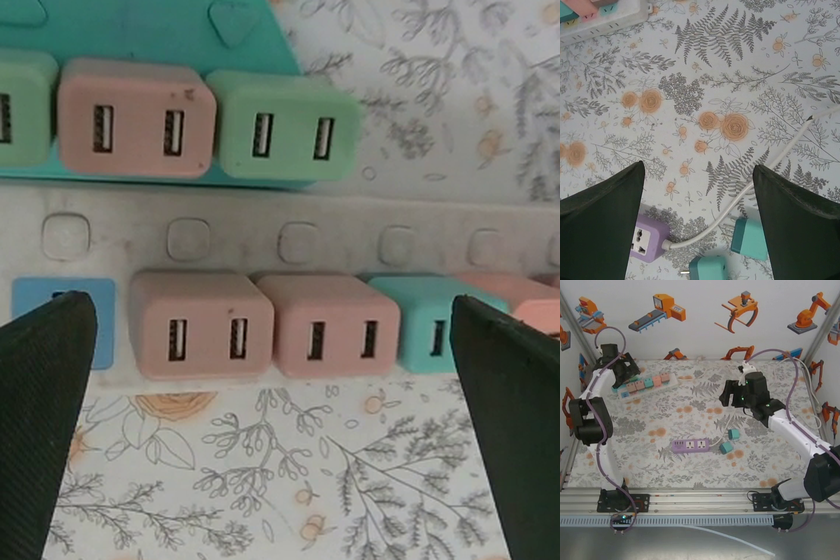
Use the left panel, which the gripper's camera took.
Compared with the fingertips, the white socket strip at (301, 239) sits off to the side by 0.5 inches to the right.
Counting only the direction the gripper points, the white socket strip at (301, 239) is ahead of the jaw tips by 2.3 inches.
